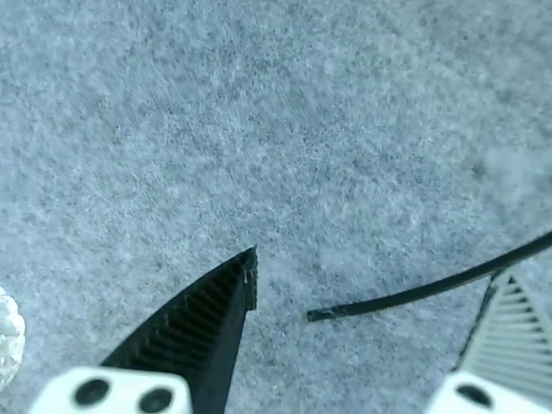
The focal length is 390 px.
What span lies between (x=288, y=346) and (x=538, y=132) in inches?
4.92

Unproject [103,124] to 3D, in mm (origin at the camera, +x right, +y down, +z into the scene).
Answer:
(-79, -39, 180)

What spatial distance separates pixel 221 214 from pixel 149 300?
0.05 meters

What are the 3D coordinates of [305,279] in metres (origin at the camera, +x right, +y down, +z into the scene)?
(0.013, 0.029, 0.161)

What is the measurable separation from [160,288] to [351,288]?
0.09 m

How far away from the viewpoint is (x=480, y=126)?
143mm

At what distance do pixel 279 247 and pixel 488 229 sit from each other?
0.08 meters

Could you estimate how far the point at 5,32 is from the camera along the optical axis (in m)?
0.19

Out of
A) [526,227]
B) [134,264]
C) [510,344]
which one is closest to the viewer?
[510,344]

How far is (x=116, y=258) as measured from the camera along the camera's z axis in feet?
0.60

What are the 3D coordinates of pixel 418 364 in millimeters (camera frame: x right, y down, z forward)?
(56, 60, 152)

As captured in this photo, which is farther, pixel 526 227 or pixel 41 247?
pixel 41 247

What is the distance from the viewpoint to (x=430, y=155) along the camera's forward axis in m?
0.15

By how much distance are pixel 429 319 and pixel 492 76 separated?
93 millimetres

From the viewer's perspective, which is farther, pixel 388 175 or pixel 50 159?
pixel 50 159

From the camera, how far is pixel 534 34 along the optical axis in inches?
5.41

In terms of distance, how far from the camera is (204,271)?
175 millimetres

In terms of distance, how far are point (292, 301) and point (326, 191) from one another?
1.88 inches

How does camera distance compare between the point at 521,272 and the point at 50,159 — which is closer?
the point at 521,272

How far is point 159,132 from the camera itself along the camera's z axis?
17.4 centimetres

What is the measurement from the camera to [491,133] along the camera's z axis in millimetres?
142

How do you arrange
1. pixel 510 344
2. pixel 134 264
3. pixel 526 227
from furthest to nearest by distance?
pixel 134 264 → pixel 526 227 → pixel 510 344

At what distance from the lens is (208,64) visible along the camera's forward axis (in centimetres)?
16.6
